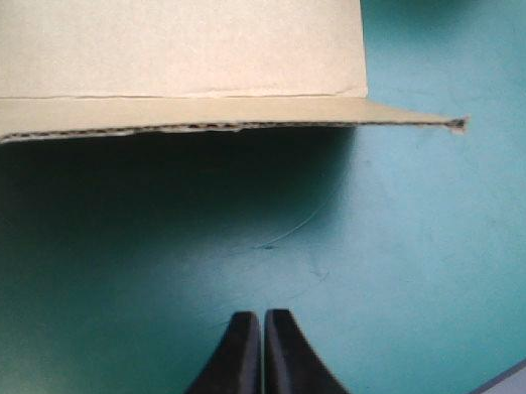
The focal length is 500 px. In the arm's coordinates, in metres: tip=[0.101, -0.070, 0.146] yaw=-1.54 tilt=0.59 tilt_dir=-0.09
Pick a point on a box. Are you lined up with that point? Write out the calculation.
Box: pixel (50, 70)
Going straight down, the gripper lands at: (248, 341)
Offset right in the picture ~ -0.080 m
Offset up in the picture ~ 0.113 m
Picture right, in the arm's axes = (cos(yaw), sin(yaw)) = (cos(-1.54), sin(-1.54)) = (0.031, -1.000)
Picture up, in the arm's axes = (-sin(yaw), cos(yaw)) = (1.000, 0.031)
Move = offset right * picture right + offset up * picture up = -0.080 * (0.031, -1.000) + 0.113 * (1.000, 0.031) = (0.111, 0.084) m
Target = tip + move = (0.101, -0.070) + (0.111, 0.084) = (0.212, 0.014) m
Distance to move = sqrt(0.111**2 + 0.084**2) = 0.139 m
Lined up (within 0.02 m)? 0.139 >= 0.02, so no
